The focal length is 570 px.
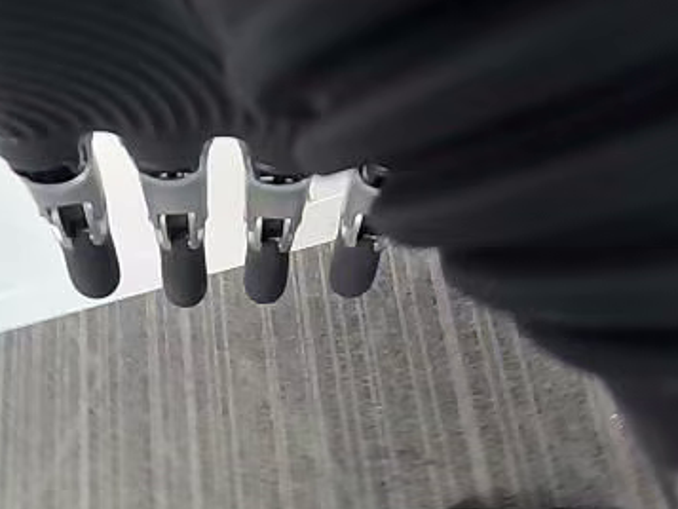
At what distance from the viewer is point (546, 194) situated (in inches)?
2.74

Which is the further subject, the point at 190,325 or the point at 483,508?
the point at 190,325

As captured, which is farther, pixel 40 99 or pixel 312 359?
pixel 312 359

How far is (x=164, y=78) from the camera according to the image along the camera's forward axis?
7.5cm

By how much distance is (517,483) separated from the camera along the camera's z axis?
1.586ft

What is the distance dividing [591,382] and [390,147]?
18.90 inches

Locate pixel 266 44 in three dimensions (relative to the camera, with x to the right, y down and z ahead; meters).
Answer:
(-0.008, -0.023, 0.066)

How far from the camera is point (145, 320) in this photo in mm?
625

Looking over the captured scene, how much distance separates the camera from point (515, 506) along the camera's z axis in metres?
0.479

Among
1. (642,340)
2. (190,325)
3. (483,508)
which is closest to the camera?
(642,340)

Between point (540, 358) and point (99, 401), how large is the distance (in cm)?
45.2

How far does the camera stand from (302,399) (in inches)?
21.72

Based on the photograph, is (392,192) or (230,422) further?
(230,422)

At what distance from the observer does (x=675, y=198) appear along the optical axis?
65 millimetres

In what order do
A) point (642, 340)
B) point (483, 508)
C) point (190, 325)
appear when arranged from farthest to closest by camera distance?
point (190, 325)
point (483, 508)
point (642, 340)

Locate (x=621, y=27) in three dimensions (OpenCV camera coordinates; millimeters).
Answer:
(25, -20, 57)

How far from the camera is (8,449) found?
2.012 feet

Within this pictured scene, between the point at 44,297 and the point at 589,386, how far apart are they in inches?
22.99

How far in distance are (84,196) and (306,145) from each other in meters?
0.071

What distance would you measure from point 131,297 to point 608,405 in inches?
19.16

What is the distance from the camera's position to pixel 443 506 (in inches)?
19.35

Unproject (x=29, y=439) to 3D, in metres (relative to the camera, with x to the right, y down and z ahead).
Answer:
(-0.351, 0.211, 0.610)

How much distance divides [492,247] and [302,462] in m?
0.497
